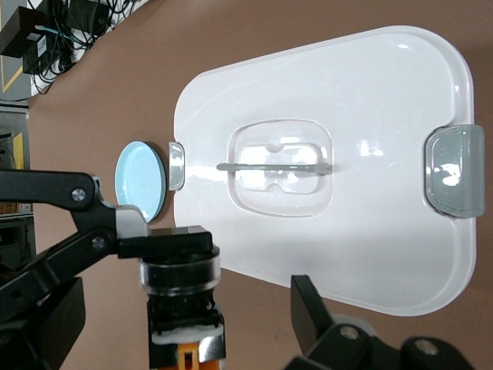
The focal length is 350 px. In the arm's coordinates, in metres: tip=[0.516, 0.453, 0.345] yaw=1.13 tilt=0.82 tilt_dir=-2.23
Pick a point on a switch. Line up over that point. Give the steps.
Switch: at (183, 306)
Going straight down, the gripper lands at: (187, 281)
Offset right in the image ≈ 0.004 m
Offset up in the image ≈ -0.009 m
Image right, in the arm's axes = (cos(yaw), sin(yaw)) = (cos(1.13), sin(1.13)) = (0.427, 0.904)
Image up, in the arm's axes = (-sin(yaw), cos(yaw)) = (-0.904, 0.427)
Move = offset right × image right + offset up × image up = 0.004 × (0.427, 0.904) + (-0.009) × (-0.904, 0.427) = (0.010, 0.000) m
Target = tip + move = (0.516, 0.453) + (0.010, 0.000) = (0.526, 0.453) m
Distance to move = √(0.010² + 0.000²) = 0.010 m
Lined up to begin with (within 0.02 m)? 0.010 < 0.02, so yes
